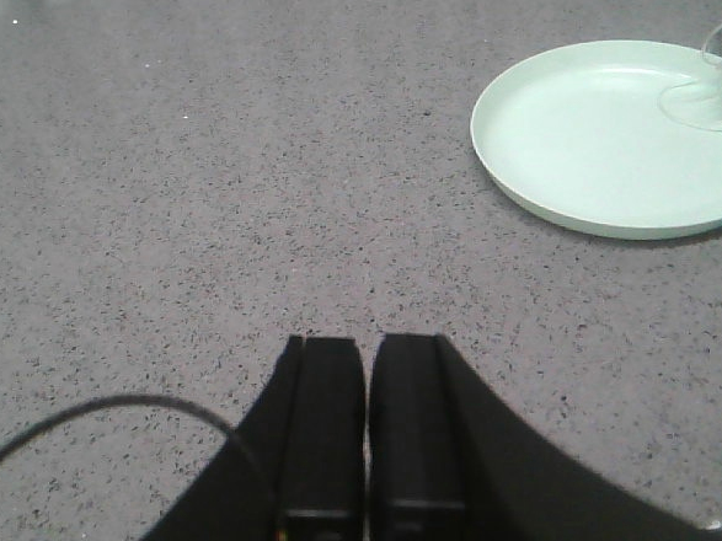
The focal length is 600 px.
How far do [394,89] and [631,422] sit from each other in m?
0.306

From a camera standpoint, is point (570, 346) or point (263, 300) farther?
point (263, 300)

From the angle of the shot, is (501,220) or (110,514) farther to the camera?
(501,220)

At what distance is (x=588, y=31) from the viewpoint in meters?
0.481

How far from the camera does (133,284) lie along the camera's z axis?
373 millimetres

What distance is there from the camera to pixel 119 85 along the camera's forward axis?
0.544 metres

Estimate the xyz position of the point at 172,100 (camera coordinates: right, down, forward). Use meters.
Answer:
(-0.161, -0.146, 0.513)

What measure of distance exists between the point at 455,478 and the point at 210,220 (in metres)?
0.345

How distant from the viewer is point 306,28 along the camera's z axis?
0.563m

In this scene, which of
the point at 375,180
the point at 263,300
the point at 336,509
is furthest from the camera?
the point at 375,180

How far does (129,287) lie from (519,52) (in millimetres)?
341

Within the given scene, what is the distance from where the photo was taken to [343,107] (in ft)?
1.531

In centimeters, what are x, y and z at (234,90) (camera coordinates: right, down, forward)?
(-10.8, -15.3, 50.9)

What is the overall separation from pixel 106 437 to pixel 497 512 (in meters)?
0.282

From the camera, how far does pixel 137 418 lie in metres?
0.310

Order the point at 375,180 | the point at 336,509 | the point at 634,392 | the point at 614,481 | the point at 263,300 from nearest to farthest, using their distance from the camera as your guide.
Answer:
the point at 336,509, the point at 614,481, the point at 634,392, the point at 263,300, the point at 375,180

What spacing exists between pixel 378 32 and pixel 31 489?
437 millimetres

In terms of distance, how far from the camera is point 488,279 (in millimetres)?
334

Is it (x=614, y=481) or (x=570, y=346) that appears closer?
(x=614, y=481)

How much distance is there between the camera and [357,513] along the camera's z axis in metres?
0.075

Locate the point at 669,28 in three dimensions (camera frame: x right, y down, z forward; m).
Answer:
(0.241, -0.189, 0.463)

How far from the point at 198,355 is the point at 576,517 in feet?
0.944

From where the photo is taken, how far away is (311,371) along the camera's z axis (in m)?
0.102
